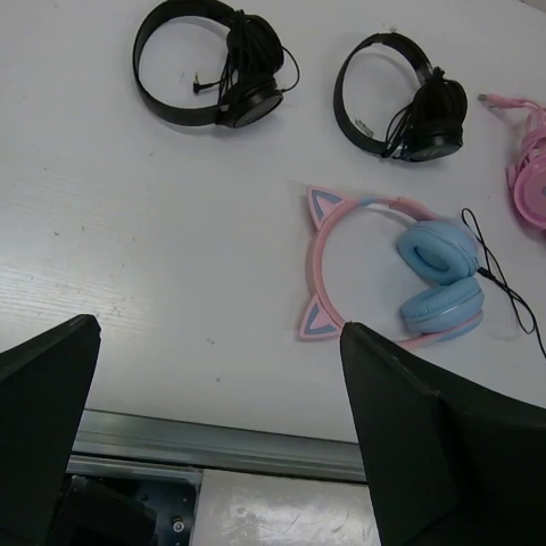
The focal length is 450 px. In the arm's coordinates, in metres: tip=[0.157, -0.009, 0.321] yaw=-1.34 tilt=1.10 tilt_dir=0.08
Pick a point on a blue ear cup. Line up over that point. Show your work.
Blue ear cup: pixel (438, 249)
Where the gripper would land: (138, 352)
Gap right in the picture ≈ 0.315 m
Gap up in the picture ≈ 0.117 m
Picture right, in the arm's axes = (cos(yaw), sin(yaw)) = (cos(-1.34), sin(-1.34)) = (0.229, -0.973)
Picture up, in the arm's axes = (-sin(yaw), cos(yaw)) = (0.973, 0.229)
Move = gap right · picture right + gap up · picture up = 0.315 · (0.229, -0.973) + 0.117 · (0.973, 0.229) = (0.186, -0.280) m
Target = tip + move = (0.157, -0.009) + (0.186, -0.280) = (0.343, -0.289) m
Distance to move = √(0.186² + (-0.280)²) = 0.336 m
Lined up before the move (within 0.02 m)? 0.336 ≥ 0.02, so no
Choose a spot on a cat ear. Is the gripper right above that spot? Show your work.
Cat ear: pixel (317, 324)
Where the gripper would land: (138, 352)
Gap right in the picture ≈ 0.192 m
Gap up in the picture ≈ 0.034 m
Picture right, in the arm's axes = (cos(yaw), sin(yaw)) = (cos(-1.34), sin(-1.34)) = (0.229, -0.973)
Picture up, in the arm's axes = (-sin(yaw), cos(yaw)) = (0.973, 0.229)
Move = gap right · picture right + gap up · picture up = 0.192 · (0.229, -0.973) + 0.034 · (0.973, 0.229) = (0.077, -0.179) m
Target = tip + move = (0.157, -0.009) + (0.077, -0.179) = (0.234, -0.188) m
Distance to move = √(0.077² + (-0.179)²) = 0.195 m
Lined up (within 0.02 m)? 0.195 ≥ 0.02, so no
